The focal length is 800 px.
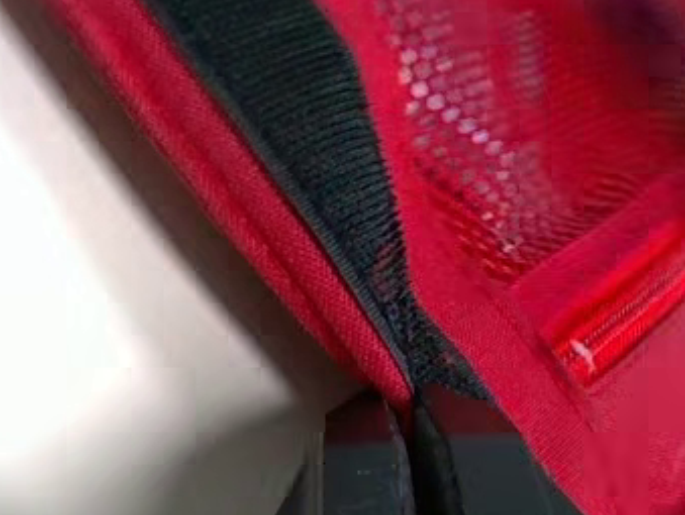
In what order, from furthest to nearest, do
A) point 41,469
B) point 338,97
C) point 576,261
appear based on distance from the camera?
point 576,261, point 338,97, point 41,469

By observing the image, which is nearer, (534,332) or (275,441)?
(275,441)

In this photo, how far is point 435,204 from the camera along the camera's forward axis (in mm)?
126

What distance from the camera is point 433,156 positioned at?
132 mm

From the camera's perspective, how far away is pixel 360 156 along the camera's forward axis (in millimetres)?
102

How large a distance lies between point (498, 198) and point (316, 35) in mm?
45

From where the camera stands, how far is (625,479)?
0.123 m

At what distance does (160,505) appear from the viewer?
82 mm

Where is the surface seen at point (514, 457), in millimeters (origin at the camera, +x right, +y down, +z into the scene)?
(16, 19, 73)

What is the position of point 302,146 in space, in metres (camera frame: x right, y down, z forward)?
(-0.005, -0.013, 0.098)

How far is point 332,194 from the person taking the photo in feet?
0.317

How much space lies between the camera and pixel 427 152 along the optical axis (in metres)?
0.132

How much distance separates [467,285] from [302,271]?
3.6 centimetres

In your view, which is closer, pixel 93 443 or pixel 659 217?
pixel 93 443

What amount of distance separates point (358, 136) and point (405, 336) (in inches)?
1.07

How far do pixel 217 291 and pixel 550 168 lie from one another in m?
0.081

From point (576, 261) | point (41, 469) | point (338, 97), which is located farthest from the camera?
point (576, 261)

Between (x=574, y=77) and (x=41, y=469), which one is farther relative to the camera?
(x=574, y=77)

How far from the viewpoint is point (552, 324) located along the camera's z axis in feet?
0.418

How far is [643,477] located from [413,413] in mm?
62

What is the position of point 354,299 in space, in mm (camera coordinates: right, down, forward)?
(1, 5, 92)

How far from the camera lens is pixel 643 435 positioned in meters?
0.132
